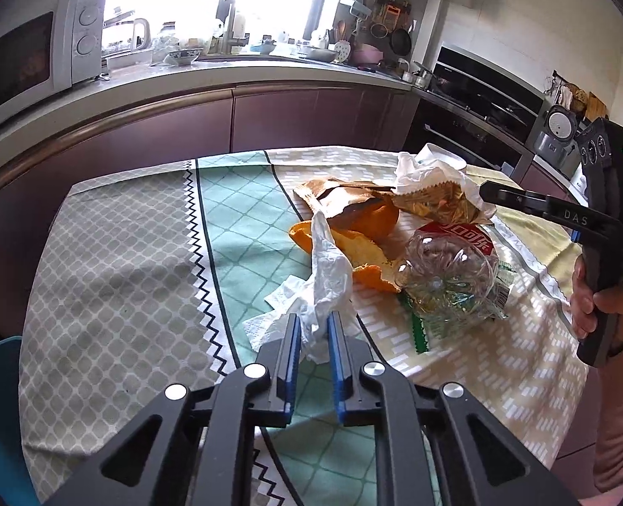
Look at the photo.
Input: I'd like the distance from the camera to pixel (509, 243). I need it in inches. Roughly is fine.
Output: I'd say 12 inches.
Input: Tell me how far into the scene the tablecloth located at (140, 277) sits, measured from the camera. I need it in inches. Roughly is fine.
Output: The tablecloth located at (140, 277) sits about 6 inches away.
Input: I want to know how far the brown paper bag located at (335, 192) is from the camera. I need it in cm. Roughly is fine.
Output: Estimated at 22 centimetres.
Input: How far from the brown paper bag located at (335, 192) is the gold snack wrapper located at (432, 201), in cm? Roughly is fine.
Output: Looks like 8 centimetres.
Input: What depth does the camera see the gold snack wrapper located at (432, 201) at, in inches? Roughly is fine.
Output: 8 inches or so.
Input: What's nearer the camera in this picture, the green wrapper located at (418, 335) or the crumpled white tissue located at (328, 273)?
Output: It's the crumpled white tissue.
